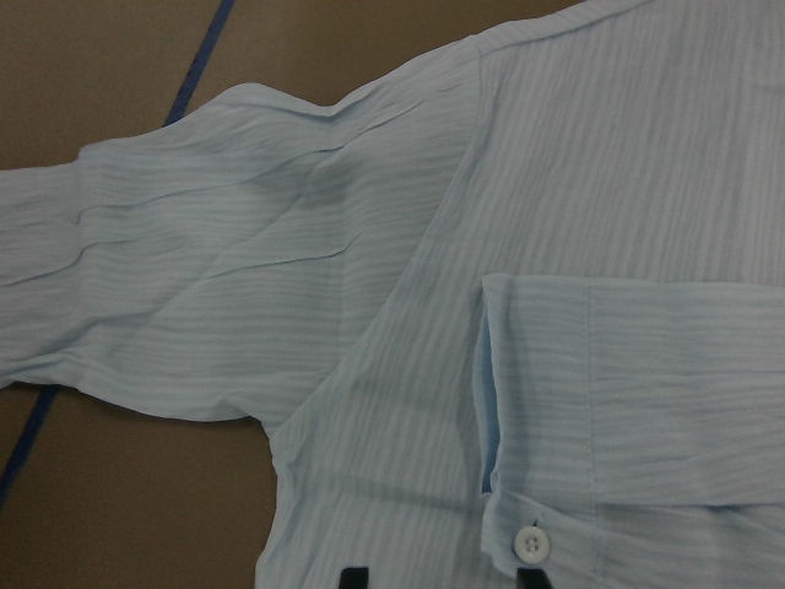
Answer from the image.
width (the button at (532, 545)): 0.012 metres
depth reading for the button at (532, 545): 0.205 metres
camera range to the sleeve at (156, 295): 0.285 metres
